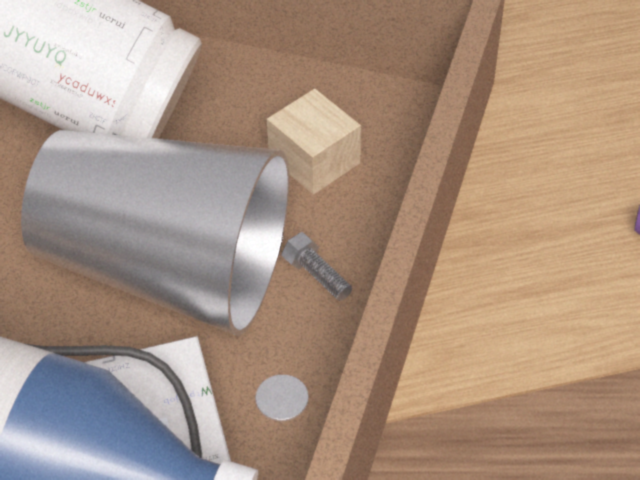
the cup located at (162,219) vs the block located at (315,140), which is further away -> That's the block.
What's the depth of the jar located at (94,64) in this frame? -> It's roughly 64.0 centimeters from the lens.
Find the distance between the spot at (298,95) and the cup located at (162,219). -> It's about 18.0 centimeters.
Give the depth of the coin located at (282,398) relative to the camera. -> I'd say 62.8 centimeters.
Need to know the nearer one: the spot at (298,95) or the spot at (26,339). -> I'd say the spot at (26,339).
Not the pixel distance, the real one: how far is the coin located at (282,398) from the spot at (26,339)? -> Roughly 12.9 centimeters.
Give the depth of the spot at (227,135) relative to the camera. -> Roughly 73.5 centimeters.
